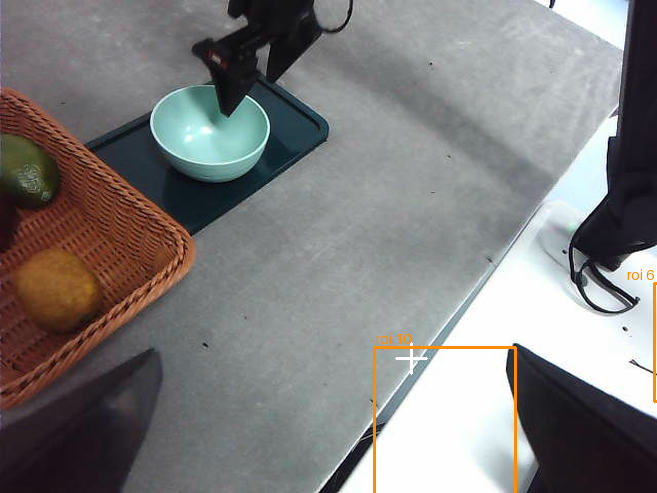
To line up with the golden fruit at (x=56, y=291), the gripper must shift left.
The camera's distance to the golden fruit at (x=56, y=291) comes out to 36.2 cm.
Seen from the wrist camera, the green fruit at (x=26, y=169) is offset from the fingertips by 27.6 cm to the left.
